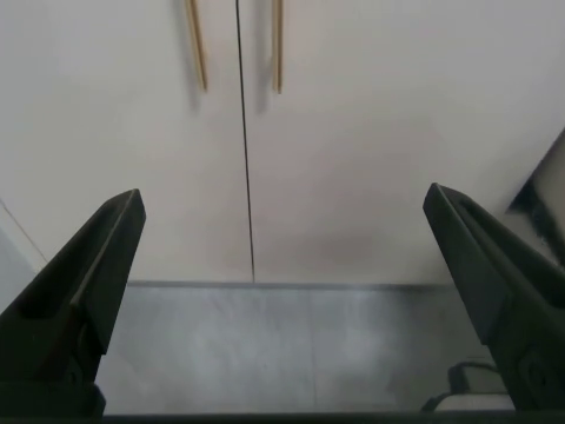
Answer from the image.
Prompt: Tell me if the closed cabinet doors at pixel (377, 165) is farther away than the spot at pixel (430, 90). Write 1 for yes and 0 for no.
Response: 1

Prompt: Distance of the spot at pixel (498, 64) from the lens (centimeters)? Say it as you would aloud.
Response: Thirty-nine centimetres

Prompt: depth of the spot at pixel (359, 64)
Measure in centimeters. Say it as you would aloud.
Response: Thirty-eight centimetres

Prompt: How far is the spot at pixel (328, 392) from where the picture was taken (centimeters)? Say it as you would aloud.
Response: Seventy-one centimetres

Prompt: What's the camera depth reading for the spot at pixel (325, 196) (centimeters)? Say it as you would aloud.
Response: Fifty-two centimetres

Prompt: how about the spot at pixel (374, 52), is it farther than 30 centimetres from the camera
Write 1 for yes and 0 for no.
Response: 1

